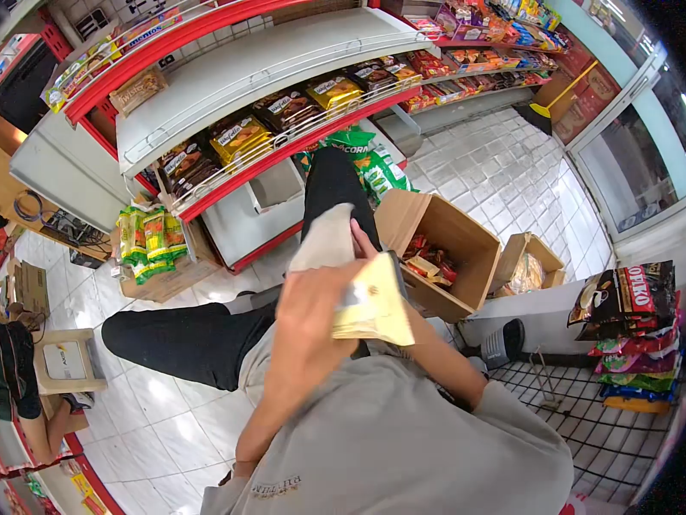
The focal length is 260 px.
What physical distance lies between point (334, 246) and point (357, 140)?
61.2 centimetres

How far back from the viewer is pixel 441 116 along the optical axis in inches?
56.18

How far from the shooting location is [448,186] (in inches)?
55.26

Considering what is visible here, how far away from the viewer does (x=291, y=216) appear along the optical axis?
998 mm

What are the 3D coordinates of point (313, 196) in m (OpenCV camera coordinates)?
(-0.077, -0.162, 0.688)

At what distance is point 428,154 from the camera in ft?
4.765

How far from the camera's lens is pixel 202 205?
2.021 feet

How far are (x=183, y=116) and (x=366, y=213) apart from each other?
0.491 meters

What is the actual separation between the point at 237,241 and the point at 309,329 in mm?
864

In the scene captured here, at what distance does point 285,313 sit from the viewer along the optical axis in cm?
24.2

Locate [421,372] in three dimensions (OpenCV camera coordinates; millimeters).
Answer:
(144, 204, 427)

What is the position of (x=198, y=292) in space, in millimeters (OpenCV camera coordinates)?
(-673, 167, 1097)

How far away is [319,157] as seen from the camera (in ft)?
2.478

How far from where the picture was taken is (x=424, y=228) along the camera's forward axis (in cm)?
103.2

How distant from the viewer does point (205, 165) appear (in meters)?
0.545

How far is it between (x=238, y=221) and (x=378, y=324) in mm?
916

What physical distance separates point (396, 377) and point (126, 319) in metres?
0.662
